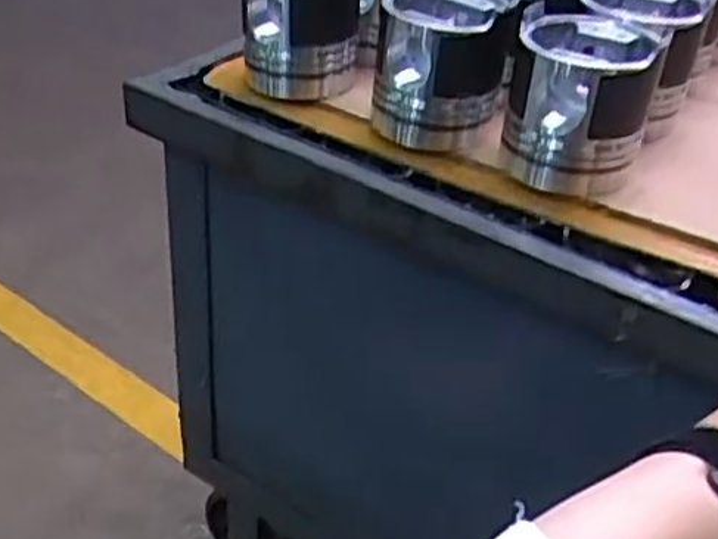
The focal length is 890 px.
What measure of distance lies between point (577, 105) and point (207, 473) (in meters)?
0.598

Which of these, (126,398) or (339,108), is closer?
(339,108)

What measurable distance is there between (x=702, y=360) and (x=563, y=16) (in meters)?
0.268

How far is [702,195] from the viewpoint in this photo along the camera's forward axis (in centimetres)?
67.6

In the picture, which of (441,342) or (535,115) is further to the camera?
(441,342)

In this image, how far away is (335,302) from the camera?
76.2 cm

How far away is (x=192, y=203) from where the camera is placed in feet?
2.628

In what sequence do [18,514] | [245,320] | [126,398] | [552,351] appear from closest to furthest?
[552,351]
[245,320]
[18,514]
[126,398]

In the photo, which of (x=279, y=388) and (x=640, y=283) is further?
(x=279, y=388)

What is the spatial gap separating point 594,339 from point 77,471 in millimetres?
873

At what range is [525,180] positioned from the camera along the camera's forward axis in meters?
0.683

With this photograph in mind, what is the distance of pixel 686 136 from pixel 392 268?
25.4 cm

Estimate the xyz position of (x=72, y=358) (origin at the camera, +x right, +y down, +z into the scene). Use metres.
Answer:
(-0.491, 0.152, 1.485)

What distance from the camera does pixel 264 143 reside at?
2.307 ft

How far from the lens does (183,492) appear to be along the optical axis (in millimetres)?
1218

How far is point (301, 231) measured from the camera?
71.6cm

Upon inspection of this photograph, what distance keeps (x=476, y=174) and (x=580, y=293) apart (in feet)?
0.457

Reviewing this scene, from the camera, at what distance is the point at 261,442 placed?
0.937 metres

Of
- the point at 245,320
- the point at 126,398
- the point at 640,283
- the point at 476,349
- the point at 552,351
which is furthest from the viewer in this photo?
the point at 126,398

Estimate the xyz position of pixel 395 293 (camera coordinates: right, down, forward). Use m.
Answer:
(0.030, 0.020, 0.727)

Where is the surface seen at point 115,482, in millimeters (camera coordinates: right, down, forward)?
(-346, 302, 1224)

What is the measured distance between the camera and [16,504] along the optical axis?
3.900ft

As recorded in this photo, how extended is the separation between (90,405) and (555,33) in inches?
37.85
